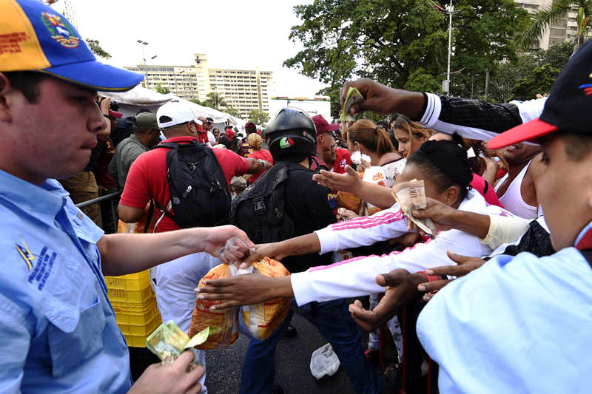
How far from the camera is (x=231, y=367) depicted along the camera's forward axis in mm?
3051

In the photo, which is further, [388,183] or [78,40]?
[388,183]

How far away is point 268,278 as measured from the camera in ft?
5.37

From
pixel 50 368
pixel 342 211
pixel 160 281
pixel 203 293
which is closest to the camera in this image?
pixel 50 368

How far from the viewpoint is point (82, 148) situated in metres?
1.04

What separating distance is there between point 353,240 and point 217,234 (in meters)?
0.90

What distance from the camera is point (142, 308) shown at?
111 inches

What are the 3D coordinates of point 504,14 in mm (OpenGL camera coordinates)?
(13183, 11567, -20500)

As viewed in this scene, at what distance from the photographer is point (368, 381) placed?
2.29 metres

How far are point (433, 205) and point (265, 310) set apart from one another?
986mm

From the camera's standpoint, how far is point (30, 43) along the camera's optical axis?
2.80 feet

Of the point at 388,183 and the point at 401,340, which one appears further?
the point at 388,183

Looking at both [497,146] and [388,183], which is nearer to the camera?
[497,146]

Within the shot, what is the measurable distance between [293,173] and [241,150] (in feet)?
23.3

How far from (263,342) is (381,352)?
1100mm

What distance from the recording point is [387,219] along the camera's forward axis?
2.19 metres

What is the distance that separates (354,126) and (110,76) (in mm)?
3351

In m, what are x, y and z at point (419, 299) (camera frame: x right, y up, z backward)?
(0.75, -0.62, -1.97)

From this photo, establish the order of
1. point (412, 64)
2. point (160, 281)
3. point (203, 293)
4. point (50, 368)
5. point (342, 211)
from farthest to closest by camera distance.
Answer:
point (412, 64)
point (342, 211)
point (160, 281)
point (203, 293)
point (50, 368)

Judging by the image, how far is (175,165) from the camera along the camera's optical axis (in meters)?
2.61

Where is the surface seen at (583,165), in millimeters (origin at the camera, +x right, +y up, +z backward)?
(657, 71, -740)

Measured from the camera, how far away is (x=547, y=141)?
821mm

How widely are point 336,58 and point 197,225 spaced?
22716mm
